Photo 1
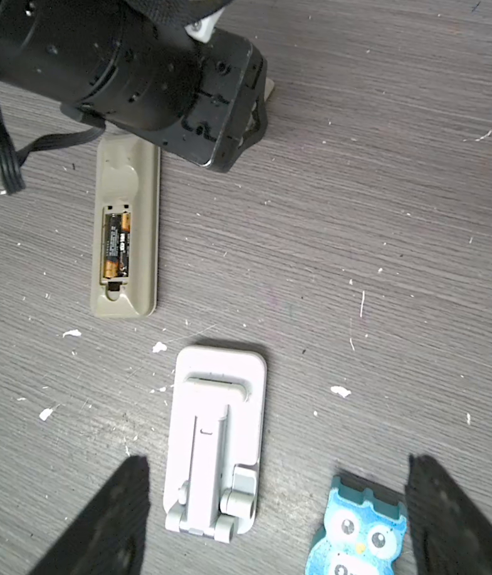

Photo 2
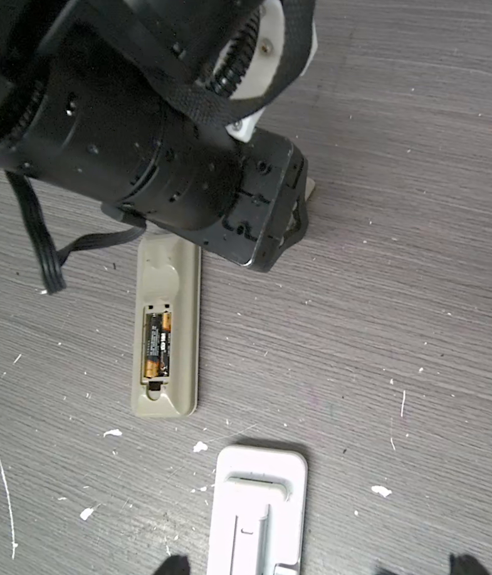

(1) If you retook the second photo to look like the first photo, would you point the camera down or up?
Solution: Down.
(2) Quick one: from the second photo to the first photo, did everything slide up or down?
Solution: Up.
